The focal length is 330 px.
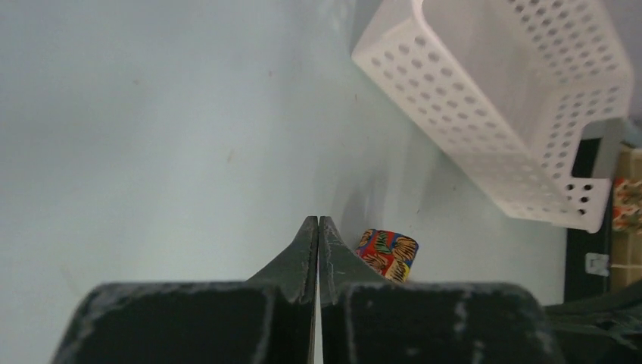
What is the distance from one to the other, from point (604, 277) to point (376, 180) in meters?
0.361

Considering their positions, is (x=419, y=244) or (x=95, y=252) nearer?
(x=95, y=252)

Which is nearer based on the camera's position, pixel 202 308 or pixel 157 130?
pixel 202 308

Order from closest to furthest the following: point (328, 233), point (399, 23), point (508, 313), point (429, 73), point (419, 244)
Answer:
1. point (508, 313)
2. point (328, 233)
3. point (399, 23)
4. point (429, 73)
5. point (419, 244)

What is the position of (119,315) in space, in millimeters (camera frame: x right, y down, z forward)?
(-20, 13, 32)

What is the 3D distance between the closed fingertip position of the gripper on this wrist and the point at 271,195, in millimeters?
91

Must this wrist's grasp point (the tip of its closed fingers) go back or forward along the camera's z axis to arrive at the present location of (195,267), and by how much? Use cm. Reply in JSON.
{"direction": "forward", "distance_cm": 5.7}

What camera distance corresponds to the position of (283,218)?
238 millimetres

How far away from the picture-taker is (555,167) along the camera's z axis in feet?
1.212

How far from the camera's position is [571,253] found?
1.472 feet

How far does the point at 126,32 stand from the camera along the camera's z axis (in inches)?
7.45

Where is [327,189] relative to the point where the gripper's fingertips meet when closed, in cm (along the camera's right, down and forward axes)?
(0.6, -1.2, 10.8)

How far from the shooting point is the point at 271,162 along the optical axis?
0.767ft

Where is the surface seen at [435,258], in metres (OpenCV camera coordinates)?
(0.110, 0.074, 0.319)

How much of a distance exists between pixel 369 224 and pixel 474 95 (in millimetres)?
128

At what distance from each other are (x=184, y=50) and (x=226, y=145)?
6.4 centimetres

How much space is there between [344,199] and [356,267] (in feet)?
0.590

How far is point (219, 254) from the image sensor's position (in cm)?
21.4

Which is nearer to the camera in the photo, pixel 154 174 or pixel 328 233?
pixel 328 233

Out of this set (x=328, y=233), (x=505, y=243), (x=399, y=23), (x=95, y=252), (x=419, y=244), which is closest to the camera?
(x=328, y=233)

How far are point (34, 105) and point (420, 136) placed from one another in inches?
11.12

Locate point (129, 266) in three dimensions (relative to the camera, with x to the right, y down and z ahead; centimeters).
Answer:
(-11.3, 4.9, 18.8)

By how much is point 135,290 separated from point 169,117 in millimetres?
190

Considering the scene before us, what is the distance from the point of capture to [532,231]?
411mm

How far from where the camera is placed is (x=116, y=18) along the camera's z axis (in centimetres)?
18.6

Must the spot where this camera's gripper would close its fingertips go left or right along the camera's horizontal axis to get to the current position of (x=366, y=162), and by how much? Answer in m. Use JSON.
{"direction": "right", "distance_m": 0.040}

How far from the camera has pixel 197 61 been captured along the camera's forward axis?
0.686 feet
